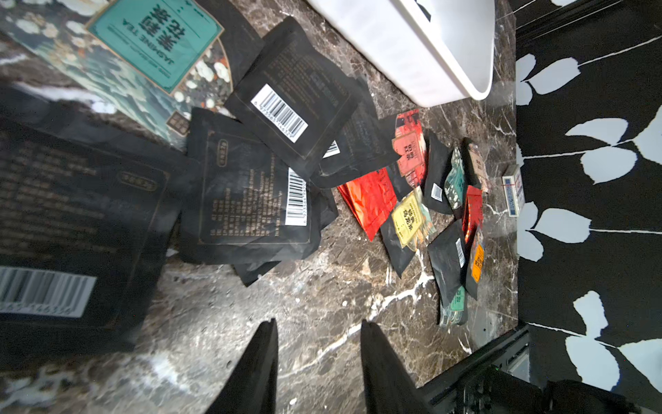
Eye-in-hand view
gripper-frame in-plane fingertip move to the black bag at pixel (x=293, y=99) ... 0.021 metres left, 0.074 metres up.
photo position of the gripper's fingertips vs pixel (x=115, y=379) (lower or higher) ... Higher.
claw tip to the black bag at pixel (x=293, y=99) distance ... 0.130 metres.
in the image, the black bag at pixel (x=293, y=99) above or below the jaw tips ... Above.
